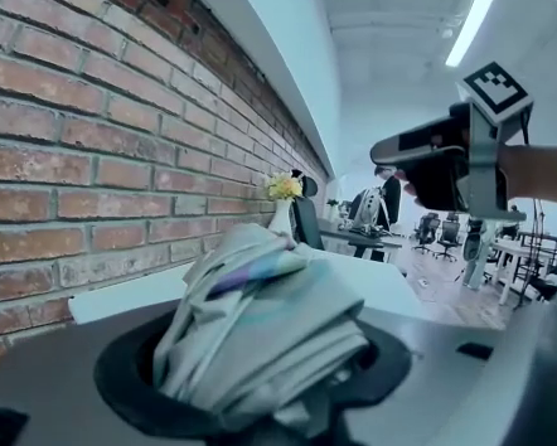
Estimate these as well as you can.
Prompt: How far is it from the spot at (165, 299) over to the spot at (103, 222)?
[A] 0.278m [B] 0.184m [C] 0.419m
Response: B

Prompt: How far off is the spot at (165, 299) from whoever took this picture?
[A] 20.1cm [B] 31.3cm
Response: B

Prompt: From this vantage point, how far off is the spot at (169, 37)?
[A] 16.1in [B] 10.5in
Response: B

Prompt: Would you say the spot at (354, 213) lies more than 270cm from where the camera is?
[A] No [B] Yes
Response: A

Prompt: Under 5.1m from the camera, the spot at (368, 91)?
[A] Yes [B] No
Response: A

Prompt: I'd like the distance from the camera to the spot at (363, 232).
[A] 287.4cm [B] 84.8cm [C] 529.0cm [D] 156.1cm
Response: D

